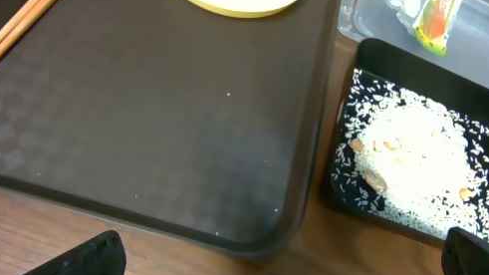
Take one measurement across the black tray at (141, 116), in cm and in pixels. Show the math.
True size ≈ 28.2 cm
Opposite edges: (1, 61), (320, 113)
Size in pixels = √((320 − 1)² + (113 − 61)²) = 323 px
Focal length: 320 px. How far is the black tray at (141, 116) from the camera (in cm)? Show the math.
Distance = focal length × true size / size in pixels = 320 × 28.2 / 323 = 27.9 cm
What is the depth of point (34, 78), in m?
0.266
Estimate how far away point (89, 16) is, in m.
0.303
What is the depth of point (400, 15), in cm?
38.9
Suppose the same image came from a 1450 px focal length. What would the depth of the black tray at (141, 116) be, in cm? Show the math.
Distance = focal length × true size / size in pixels = 1450 × 28.2 / 323 = 126.6 cm
